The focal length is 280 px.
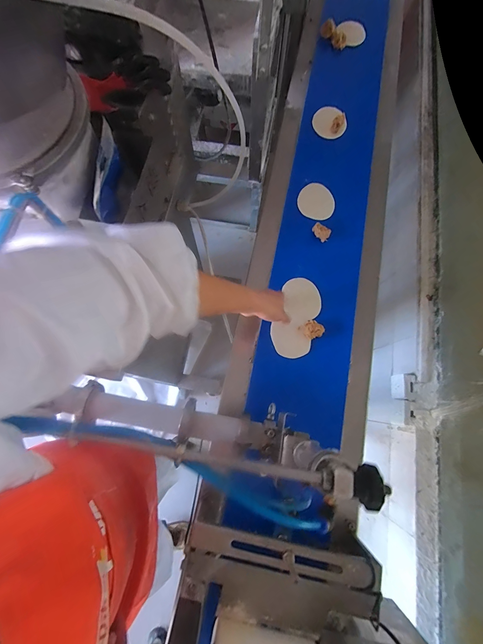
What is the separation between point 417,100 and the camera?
1318mm

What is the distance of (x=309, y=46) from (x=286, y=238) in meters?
0.65

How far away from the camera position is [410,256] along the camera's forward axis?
3.905 feet

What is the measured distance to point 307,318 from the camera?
60.2cm

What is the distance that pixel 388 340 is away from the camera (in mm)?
1224

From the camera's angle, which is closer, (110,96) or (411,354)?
(110,96)

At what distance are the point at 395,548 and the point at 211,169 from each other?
1570 millimetres

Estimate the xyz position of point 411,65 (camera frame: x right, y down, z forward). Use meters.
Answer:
(0.823, -1.241, 1.349)

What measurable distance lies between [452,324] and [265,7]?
1.08m

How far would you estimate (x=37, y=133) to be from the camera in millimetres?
353

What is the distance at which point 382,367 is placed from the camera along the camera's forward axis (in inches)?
47.71

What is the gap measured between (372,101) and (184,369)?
113.5 centimetres

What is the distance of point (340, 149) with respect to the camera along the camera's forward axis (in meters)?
0.71

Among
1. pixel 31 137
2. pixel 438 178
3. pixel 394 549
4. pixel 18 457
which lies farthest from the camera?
pixel 438 178

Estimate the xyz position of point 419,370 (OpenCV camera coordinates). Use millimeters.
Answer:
(647, 178, 1009)

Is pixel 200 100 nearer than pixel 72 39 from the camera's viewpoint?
No

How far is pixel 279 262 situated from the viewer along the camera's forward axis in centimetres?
65.0

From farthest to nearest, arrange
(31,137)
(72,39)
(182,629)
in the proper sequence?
1. (72,39)
2. (182,629)
3. (31,137)

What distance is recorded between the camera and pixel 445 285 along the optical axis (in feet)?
3.42

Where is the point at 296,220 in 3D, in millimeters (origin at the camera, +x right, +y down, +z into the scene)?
(134, -246, 673)

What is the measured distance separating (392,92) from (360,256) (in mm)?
543

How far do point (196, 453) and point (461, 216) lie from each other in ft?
4.47

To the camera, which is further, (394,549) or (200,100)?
(200,100)
